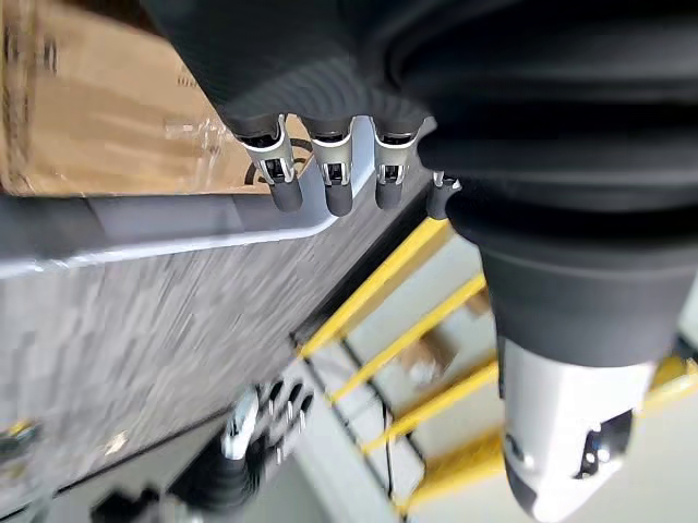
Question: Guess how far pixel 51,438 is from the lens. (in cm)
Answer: Depth: 121.7 centimeters.

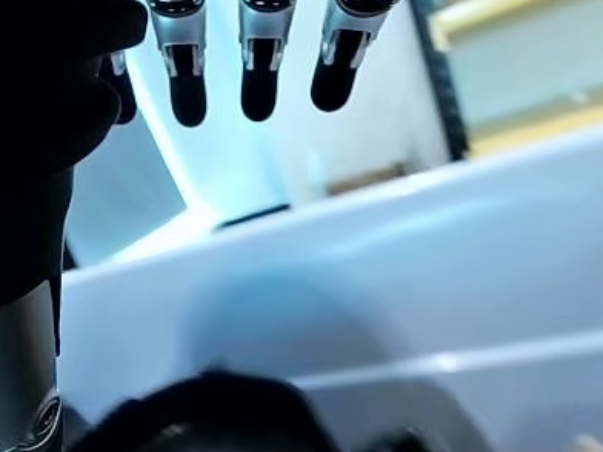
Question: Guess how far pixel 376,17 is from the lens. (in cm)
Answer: Depth: 14.8 centimeters.

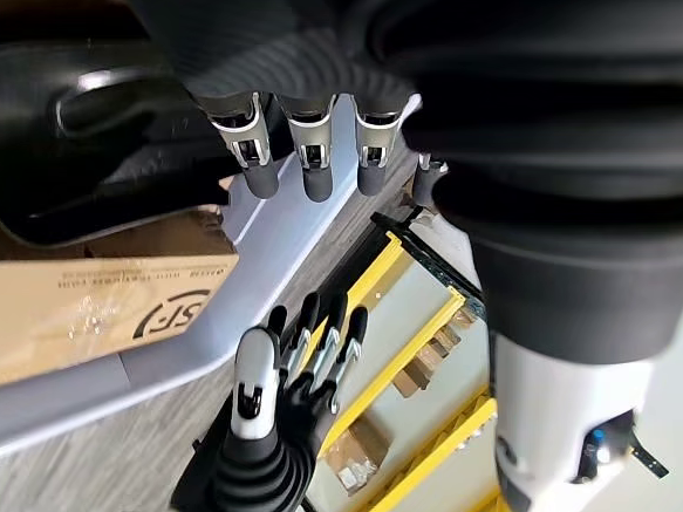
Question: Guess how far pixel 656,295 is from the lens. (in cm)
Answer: Depth: 6.1 centimeters.

